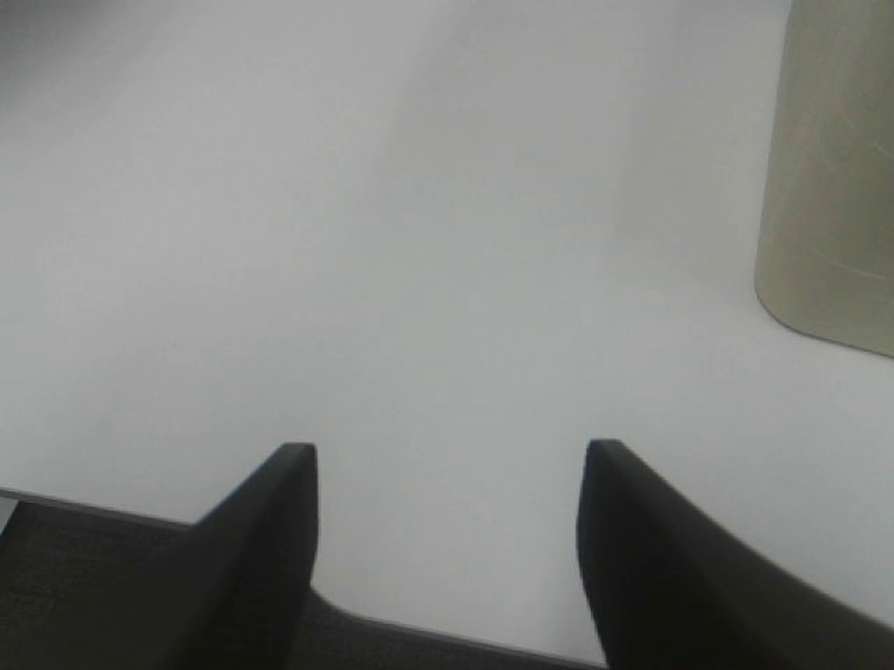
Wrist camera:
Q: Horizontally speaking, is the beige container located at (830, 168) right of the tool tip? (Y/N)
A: Y
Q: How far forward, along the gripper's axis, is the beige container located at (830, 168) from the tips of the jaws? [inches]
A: about 7.8 in
